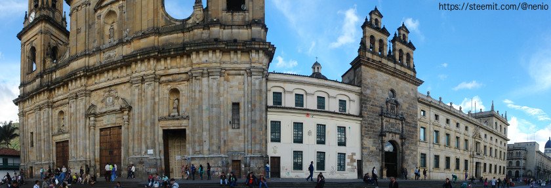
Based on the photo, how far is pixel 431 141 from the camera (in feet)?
160

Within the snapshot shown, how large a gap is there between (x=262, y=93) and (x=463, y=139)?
34909mm

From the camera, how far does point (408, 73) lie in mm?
45062

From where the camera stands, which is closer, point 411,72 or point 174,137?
point 174,137

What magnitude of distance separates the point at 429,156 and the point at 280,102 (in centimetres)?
2152

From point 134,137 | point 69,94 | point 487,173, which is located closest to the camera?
point 134,137

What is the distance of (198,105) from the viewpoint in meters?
32.1

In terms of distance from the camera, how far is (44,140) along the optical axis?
44.6 metres

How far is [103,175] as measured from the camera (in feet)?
121

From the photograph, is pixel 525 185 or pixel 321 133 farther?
pixel 525 185

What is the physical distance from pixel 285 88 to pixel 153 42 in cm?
1054

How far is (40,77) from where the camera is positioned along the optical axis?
45.7m

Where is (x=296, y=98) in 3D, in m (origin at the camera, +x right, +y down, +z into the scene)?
(1.67, 0.36, 35.62)

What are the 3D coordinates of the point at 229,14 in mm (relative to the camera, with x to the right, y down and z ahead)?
(-3297, -5788, 32938)

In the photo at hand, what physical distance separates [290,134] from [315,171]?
3617mm

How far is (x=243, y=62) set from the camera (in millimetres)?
32188

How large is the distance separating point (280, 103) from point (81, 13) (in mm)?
20358

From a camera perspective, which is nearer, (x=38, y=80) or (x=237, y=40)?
(x=237, y=40)

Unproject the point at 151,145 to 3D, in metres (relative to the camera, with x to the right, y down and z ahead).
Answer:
(-9.05, 3.73, 33.16)

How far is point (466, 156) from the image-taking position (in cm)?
5756

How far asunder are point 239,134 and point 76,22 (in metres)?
20.2

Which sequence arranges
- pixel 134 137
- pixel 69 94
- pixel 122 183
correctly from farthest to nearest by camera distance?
pixel 69 94
pixel 134 137
pixel 122 183

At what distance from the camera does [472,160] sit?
2322 inches
